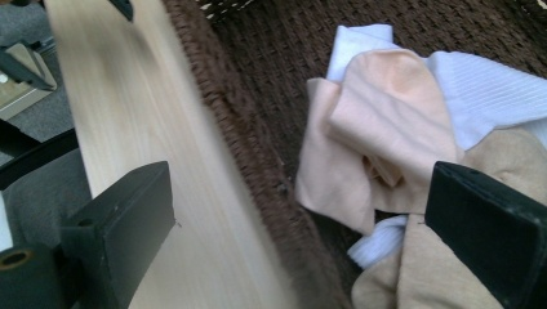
point <66, 184> to the peach cloth located at <379, 110> straight line (inches):
15.0
est. distance point <18, 198> to the table located at <121, 116> (inches):
8.2
point <141, 160>–point <436, 97> distance (inches):
9.9
camera range gap the table located at <121, 116> over the peach cloth located at <379, 110> (inches):
4.1
measured distance point <186, 234> to point <165, 108> (inches):
4.7
point <26, 124> distance to camera (inches):
46.5
